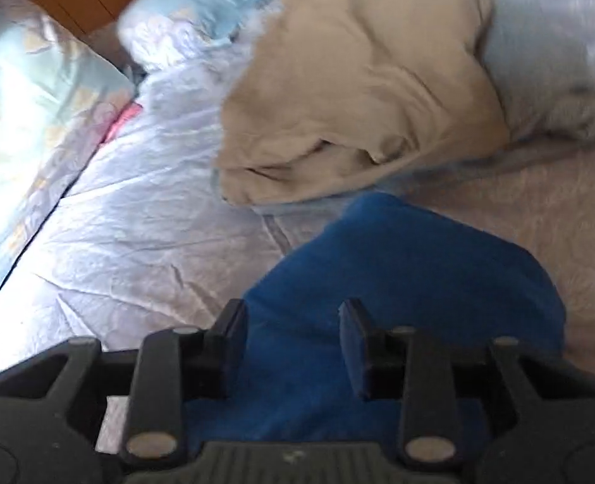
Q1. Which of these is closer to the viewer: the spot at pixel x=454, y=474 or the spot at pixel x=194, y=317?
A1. The spot at pixel x=454, y=474

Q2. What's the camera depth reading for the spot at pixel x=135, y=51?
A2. Approximately 782 millimeters

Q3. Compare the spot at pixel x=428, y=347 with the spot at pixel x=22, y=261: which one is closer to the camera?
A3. The spot at pixel x=428, y=347

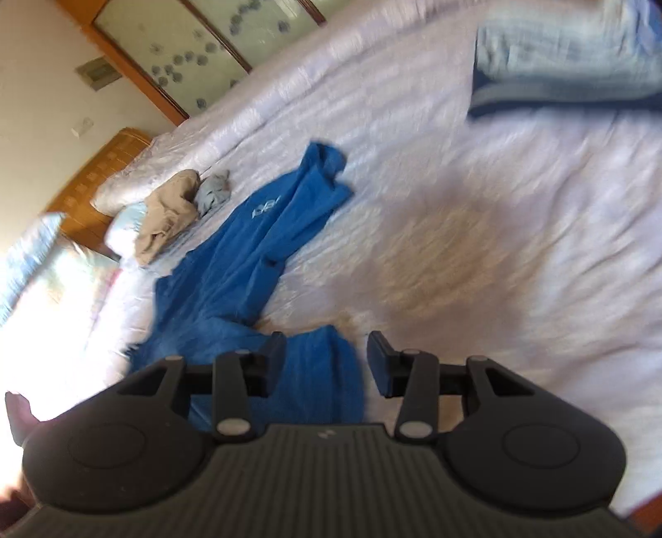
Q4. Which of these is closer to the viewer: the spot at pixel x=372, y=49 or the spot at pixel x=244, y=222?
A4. The spot at pixel x=244, y=222

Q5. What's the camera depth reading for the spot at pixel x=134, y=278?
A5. Approximately 762 millimeters

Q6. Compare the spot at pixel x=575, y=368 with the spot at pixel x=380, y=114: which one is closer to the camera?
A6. The spot at pixel x=575, y=368

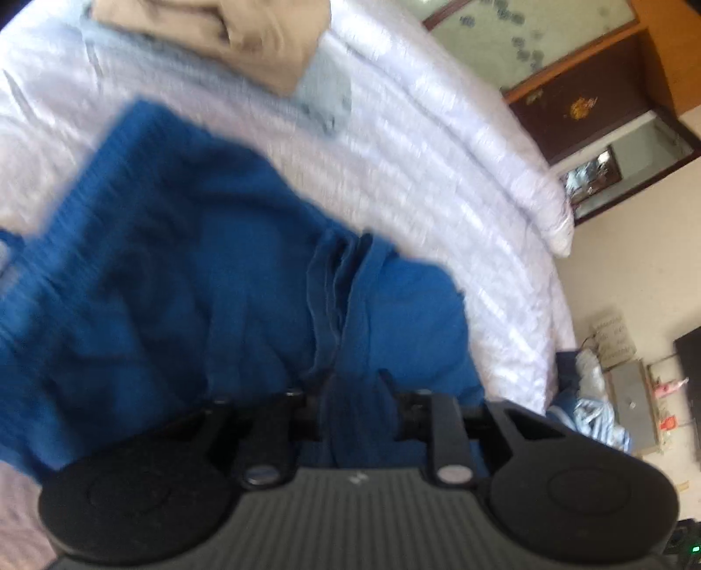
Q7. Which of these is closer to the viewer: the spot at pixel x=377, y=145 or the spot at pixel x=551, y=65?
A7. The spot at pixel x=377, y=145

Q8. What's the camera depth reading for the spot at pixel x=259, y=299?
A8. Approximately 142 millimeters

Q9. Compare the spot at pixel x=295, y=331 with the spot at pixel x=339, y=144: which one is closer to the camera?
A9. The spot at pixel x=295, y=331

